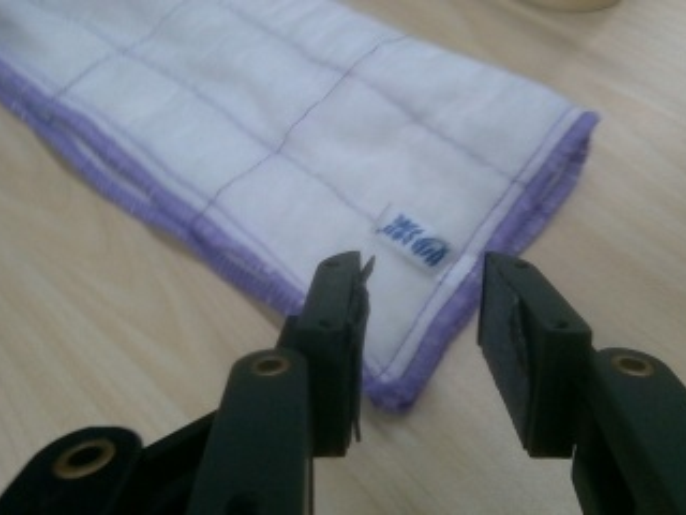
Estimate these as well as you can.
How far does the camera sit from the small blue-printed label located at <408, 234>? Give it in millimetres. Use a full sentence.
From the viewpoint of this photo, the small blue-printed label located at <408, 234> is 164 millimetres away.
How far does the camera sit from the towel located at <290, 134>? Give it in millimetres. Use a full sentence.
From the viewpoint of this photo, the towel located at <290, 134> is 192 millimetres away.
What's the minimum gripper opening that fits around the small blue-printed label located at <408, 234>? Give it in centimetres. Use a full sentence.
The span of the small blue-printed label located at <408, 234> from edge to edge is 1.3 centimetres.
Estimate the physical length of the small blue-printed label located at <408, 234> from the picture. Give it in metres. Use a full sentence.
At full length, the small blue-printed label located at <408, 234> measures close to 0.029 metres.
